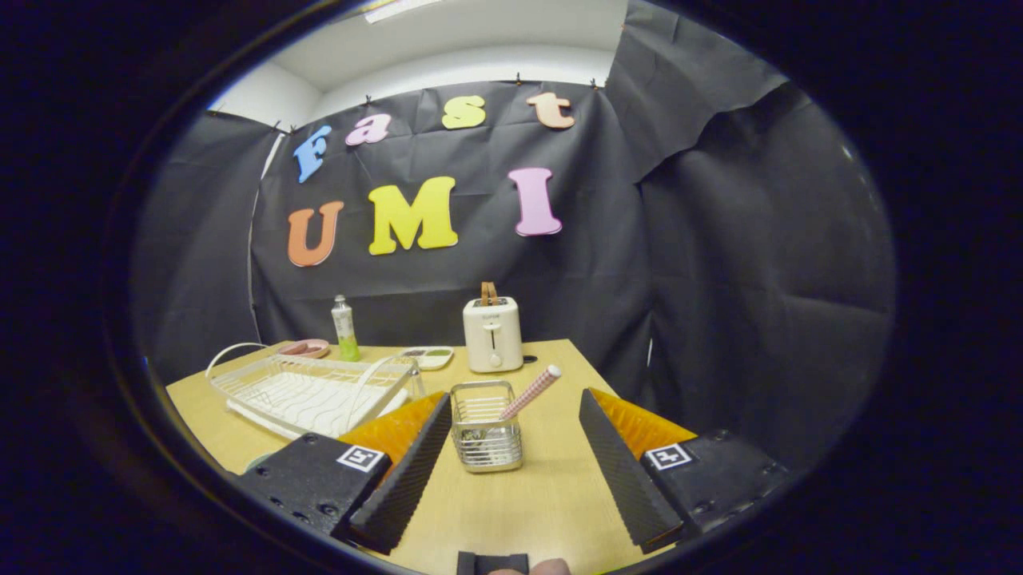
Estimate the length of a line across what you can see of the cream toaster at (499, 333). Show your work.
Real size ≈ 12.0 cm
Opposite edges: (465, 337), (520, 332)
Size in pixels = √((520 − 465)² + (337 − 332)²) = 55 px
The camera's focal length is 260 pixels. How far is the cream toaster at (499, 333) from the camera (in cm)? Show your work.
Distance from the camera = focal length × real size ÷ size in pixels = 260 × 12.0 ÷ 55 = 56.7 cm
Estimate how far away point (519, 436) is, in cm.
21.9
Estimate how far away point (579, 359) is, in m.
0.595
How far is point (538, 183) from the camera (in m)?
0.851
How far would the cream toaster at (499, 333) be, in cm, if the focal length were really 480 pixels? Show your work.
Distance from the camera = focal length × real size ÷ size in pixels = 480 × 12.0 ÷ 55 = 104.7 cm
